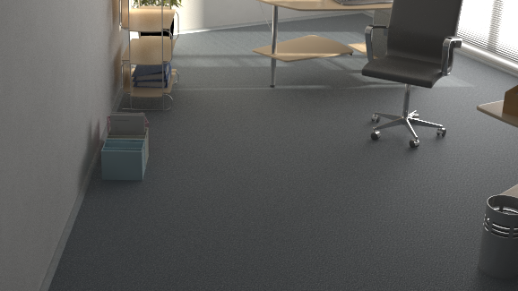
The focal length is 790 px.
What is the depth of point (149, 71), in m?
6.084
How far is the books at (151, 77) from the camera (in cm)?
615.3
